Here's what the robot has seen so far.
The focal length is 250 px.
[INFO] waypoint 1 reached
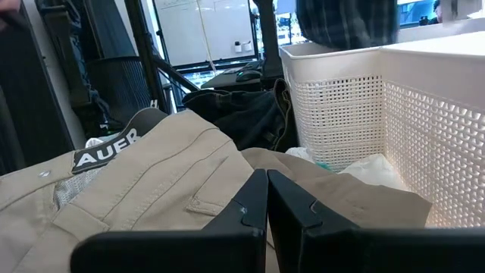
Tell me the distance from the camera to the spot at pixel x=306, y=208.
69 millimeters.

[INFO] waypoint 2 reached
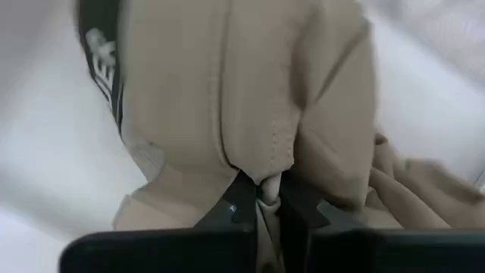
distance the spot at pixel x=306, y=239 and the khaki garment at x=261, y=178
25 millimeters.

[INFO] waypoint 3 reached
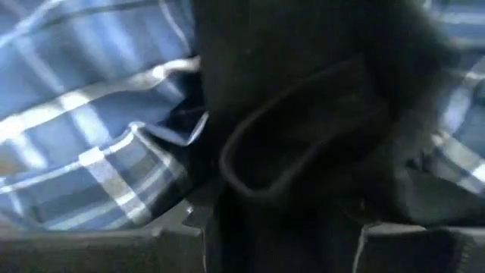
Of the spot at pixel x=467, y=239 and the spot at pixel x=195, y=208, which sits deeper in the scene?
The spot at pixel x=195, y=208.

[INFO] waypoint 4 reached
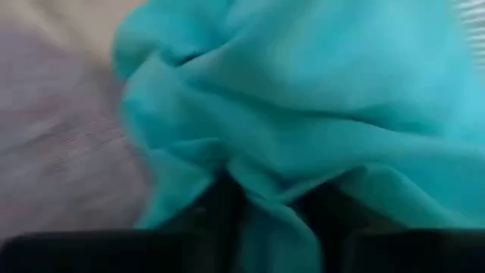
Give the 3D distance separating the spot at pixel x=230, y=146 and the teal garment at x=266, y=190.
24 millimeters.

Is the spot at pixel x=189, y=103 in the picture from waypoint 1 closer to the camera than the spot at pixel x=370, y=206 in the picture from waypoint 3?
No.

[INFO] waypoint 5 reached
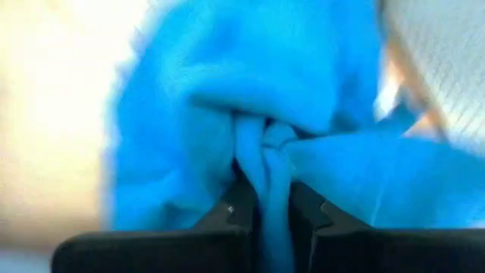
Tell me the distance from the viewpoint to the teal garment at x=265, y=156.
100 millimeters.

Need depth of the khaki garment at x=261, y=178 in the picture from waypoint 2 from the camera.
80 millimeters.

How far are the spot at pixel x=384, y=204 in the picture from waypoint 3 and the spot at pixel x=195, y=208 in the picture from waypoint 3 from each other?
55 millimeters.

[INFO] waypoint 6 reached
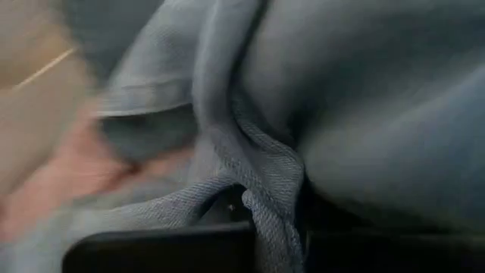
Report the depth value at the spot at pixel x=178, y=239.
35 millimeters.

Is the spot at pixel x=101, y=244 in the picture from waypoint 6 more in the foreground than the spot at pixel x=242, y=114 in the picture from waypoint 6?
Yes.

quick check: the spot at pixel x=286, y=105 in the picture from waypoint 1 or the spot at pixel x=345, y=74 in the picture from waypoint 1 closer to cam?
The spot at pixel x=345, y=74 in the picture from waypoint 1.

